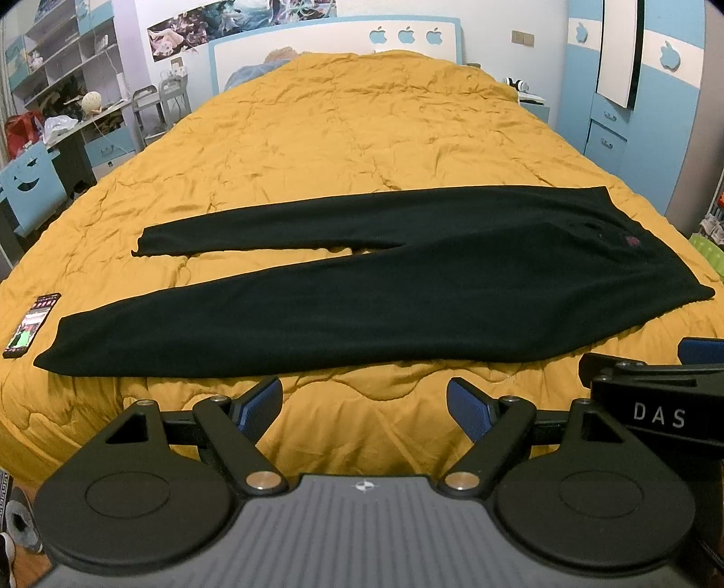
For this image, determine the depth of the spot at pixel 197,331.
A) 1148 mm
B) 2152 mm
C) 327 mm
D) 612 mm
=> C
Estimate the true distance between the spot at pixel 275,141 and the yellow quilt at 344,136.
A) 206 mm
B) 399 mm
=> A
What's the spatial distance between the spot at pixel 437,145 and the spot at pixel 197,331?
A) 698 mm
B) 421 mm
C) 253 mm
D) 1160 mm
=> A
